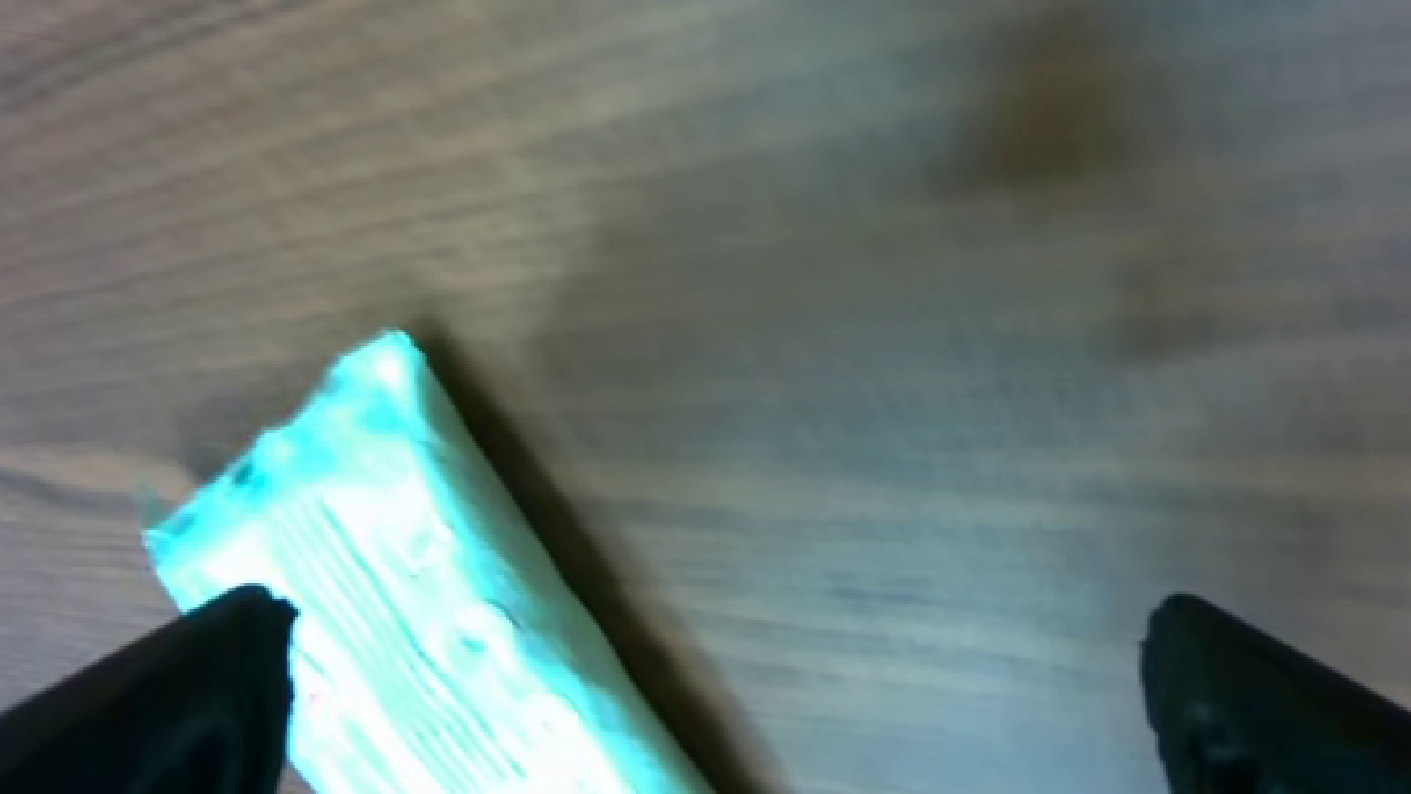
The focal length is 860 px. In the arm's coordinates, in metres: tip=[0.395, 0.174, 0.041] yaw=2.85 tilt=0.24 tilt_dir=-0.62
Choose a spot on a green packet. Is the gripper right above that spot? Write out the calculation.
Green packet: pixel (468, 697)
Where the gripper would land: (807, 439)
Gap right in the image ≈ -0.053 m
Gap up in the image ≈ -0.044 m
Image right, in the arm's axes = (cos(yaw), sin(yaw)) = (cos(2.85), sin(2.85)) = (-0.958, 0.287)
Image up, in the arm's axes = (-sin(yaw), cos(yaw)) = (-0.287, -0.958)
Move = gap right * image right + gap up * image up = -0.053 * (-0.958, 0.287) + (-0.044) * (-0.287, -0.958) = (0.063, 0.027) m
Goal = tip + move = (0.395, 0.174) + (0.063, 0.027) = (0.458, 0.201) m
Length of the move = sqrt(0.063^2 + 0.027^2) = 0.069 m
Lined up (within 0.02 m)? 0.069 >= 0.02, so no
